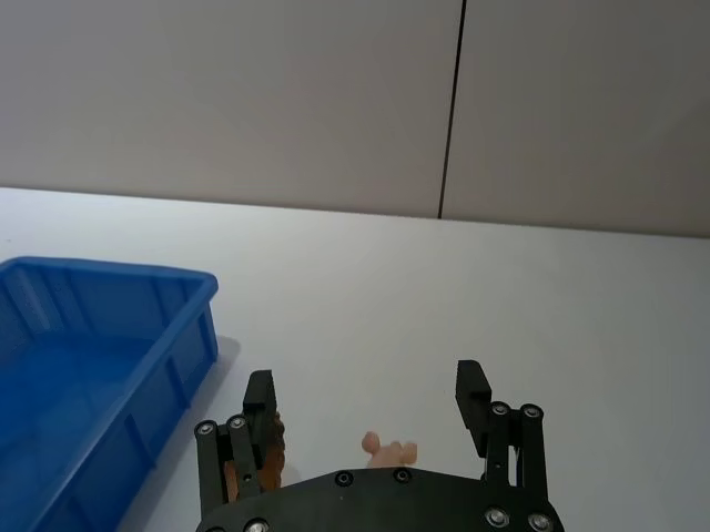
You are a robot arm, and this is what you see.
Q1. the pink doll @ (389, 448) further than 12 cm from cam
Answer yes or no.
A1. Yes.

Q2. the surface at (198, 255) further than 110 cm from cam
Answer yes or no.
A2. No.

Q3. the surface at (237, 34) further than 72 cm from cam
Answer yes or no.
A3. No.

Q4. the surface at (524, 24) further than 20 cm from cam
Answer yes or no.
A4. Yes.

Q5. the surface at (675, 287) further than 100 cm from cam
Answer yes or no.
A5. No.

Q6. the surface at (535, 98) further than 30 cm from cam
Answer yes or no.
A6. Yes.

